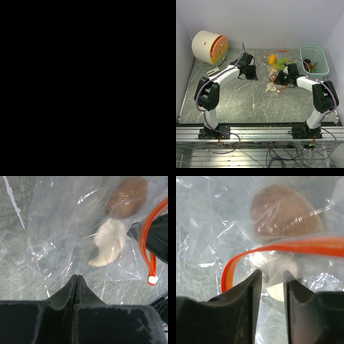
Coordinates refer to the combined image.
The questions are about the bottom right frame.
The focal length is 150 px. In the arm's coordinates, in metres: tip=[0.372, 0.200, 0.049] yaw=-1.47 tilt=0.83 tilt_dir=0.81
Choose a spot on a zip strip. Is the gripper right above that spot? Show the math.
Zip strip: pixel (323, 246)
Going straight down, the gripper lands at: (293, 261)
Error right in the image ≈ 0.040 m
Error up in the image ≈ 0.027 m
Image right, in the arm's axes = (cos(yaw), sin(yaw)) = (cos(-1.47), sin(-1.47)) = (0.101, -0.995)
Image up, in the arm's axes = (-sin(yaw), cos(yaw)) = (0.995, 0.101)
Move = error right × image right + error up × image up = 0.040 × (0.101, -0.995) + 0.027 × (0.995, 0.101) = (0.031, -0.037) m
New position = tip + move = (0.372, 0.200) + (0.031, -0.037) = (0.403, 0.163) m
Length of the move = √(0.031² + (-0.037)²) = 0.048 m
Lined up (within 0.02 m)? 0.048 ≥ 0.02, so no
